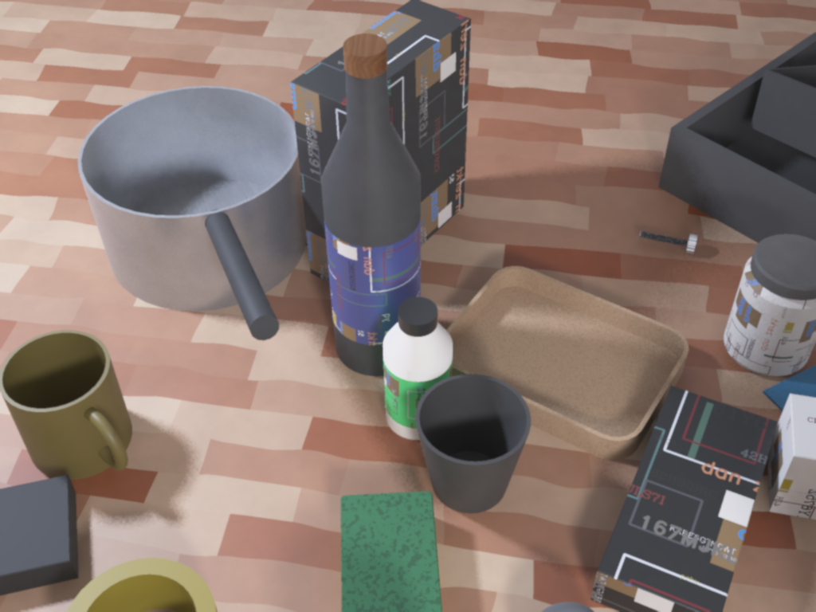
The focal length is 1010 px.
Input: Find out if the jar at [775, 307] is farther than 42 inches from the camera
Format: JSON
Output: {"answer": false}
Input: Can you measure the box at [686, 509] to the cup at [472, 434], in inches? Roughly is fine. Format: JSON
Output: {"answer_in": 7}
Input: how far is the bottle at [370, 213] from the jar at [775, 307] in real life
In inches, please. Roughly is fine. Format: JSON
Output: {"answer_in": 13}
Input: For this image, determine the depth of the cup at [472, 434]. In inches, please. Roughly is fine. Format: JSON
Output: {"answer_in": 32}
